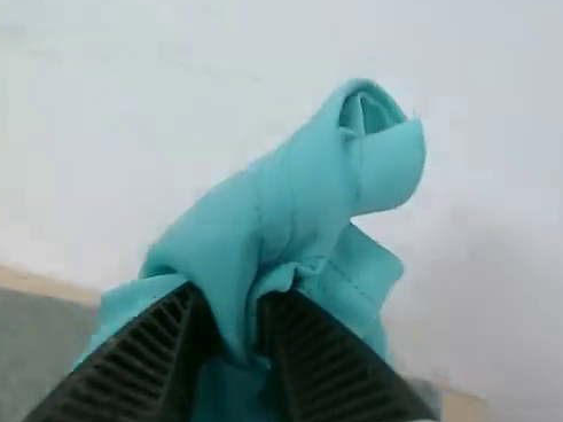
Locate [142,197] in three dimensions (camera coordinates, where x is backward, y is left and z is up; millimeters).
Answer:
(-441, 119, 11)

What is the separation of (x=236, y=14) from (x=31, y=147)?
22.2cm

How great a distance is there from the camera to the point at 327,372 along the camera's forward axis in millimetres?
95

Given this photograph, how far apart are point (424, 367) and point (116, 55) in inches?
14.69

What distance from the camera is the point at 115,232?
43.4 cm

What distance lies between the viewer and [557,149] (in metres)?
0.408

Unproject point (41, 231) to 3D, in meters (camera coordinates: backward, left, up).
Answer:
(-0.439, 0.204, -0.017)

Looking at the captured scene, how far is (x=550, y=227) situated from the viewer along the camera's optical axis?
39.9cm

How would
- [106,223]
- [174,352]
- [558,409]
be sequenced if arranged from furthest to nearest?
[106,223] > [558,409] > [174,352]

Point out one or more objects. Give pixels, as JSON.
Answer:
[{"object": "teal shirt", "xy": [289, 219]}]

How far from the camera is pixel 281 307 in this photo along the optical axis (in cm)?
11.5

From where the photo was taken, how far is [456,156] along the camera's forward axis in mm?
418

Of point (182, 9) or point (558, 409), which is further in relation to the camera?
point (182, 9)

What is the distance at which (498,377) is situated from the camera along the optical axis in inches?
14.76

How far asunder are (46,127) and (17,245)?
110mm

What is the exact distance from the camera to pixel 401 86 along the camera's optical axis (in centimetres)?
43.6

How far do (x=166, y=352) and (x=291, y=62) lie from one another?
38.9 centimetres
